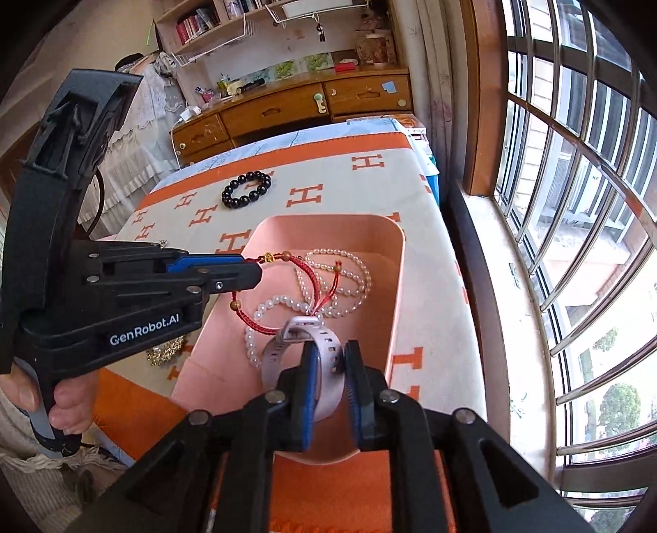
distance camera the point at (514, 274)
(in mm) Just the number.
549
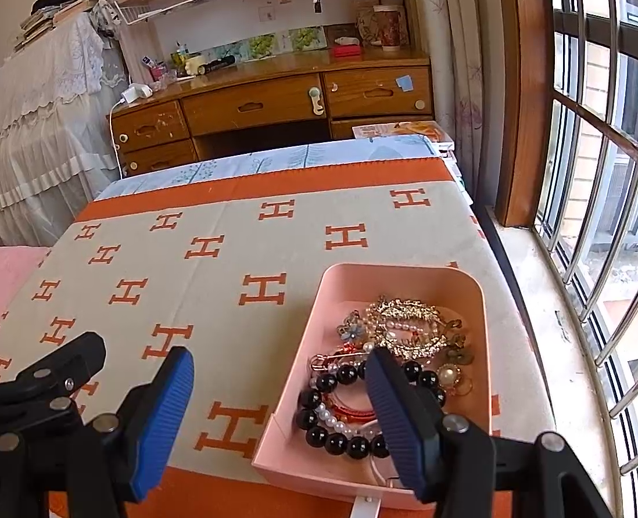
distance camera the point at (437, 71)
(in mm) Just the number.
911
